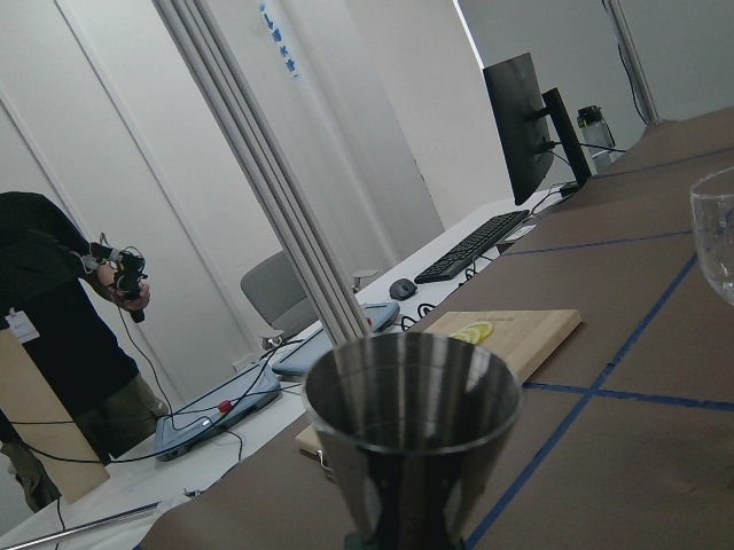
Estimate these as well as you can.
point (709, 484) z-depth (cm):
38.8
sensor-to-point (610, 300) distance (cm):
70.9
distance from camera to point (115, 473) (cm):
117.7
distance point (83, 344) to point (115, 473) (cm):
47.7
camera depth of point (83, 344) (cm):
150.4
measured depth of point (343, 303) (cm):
81.9
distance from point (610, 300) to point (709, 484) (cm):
35.0
